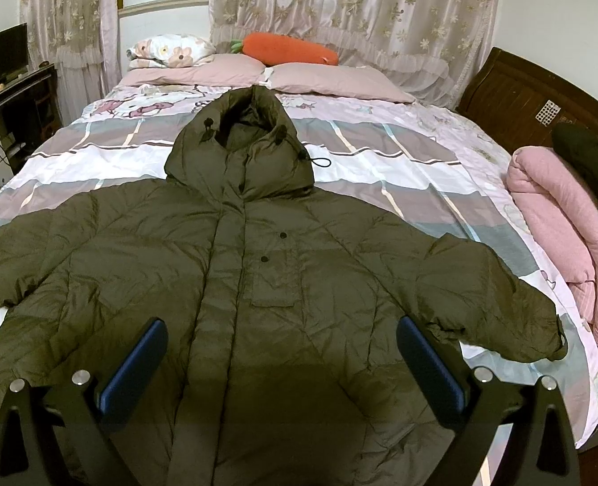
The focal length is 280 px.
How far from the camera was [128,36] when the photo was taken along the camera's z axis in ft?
3.382

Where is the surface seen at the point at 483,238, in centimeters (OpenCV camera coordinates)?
(41.1, -0.9, 51.3)

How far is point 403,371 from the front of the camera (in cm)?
27.0

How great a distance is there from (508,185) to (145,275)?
3.455ft

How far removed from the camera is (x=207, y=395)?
0.223m

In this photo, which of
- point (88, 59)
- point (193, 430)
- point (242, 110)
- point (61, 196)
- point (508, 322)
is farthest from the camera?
point (88, 59)

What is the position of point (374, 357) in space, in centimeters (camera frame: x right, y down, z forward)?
(8.8, 13.0, 28.7)

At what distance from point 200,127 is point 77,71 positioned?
4.516 ft

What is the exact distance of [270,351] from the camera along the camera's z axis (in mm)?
279

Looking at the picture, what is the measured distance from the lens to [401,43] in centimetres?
118.3

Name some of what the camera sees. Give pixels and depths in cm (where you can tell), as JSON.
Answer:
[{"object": "large olive-green hooded puffer jacket", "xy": [252, 288], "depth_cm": 34.1}, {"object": "wooden headboard", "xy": [524, 96]}, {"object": "rolled pink blanket", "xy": [564, 235]}]

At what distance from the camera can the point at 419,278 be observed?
0.343 meters

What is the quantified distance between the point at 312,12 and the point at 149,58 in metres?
0.860

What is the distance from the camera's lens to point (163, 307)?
293 millimetres

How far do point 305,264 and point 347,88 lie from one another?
1.013 m

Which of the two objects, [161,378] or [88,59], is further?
[88,59]

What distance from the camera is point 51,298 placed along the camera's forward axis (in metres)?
0.248

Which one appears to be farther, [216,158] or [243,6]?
[243,6]
